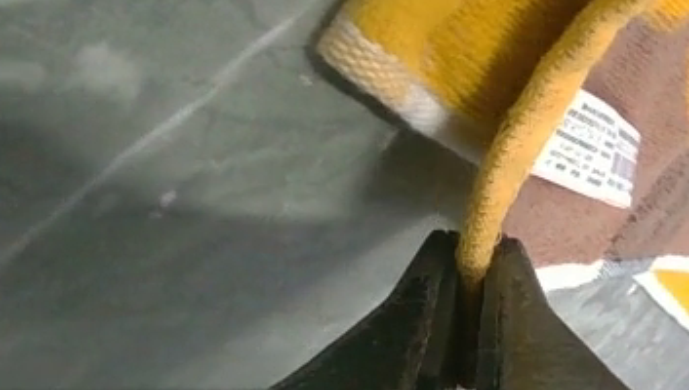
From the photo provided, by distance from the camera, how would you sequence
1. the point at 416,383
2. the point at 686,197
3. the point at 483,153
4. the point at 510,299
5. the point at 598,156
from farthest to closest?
the point at 686,197
the point at 598,156
the point at 483,153
the point at 510,299
the point at 416,383

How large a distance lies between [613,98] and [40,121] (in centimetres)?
10.3

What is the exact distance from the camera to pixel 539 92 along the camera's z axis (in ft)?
0.400

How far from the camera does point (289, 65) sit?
11.0 cm

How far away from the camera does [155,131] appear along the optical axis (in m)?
0.103

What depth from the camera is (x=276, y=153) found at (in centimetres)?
12.0

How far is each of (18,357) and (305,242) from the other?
1.72 inches

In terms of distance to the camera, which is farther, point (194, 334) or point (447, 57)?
point (194, 334)

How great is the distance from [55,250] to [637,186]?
0.131 metres

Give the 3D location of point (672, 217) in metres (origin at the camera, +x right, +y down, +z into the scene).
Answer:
(0.098, 0.007, 0.240)

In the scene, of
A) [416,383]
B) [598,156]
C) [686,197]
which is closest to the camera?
[416,383]

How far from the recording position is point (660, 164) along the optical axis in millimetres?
198

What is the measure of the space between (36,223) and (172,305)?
3.1 centimetres

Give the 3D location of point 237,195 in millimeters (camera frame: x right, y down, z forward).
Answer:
(-14, 0, 121)

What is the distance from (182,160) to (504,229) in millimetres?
65

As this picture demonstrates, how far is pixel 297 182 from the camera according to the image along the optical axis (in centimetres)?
12.7

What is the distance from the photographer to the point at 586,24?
12.2cm

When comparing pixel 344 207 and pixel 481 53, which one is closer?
pixel 481 53

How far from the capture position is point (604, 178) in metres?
0.168

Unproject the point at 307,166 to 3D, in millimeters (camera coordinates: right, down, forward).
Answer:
(-5, -4, 126)

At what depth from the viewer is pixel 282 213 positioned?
0.427 feet

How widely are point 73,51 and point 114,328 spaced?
0.152 feet

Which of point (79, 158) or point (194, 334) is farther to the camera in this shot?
point (194, 334)
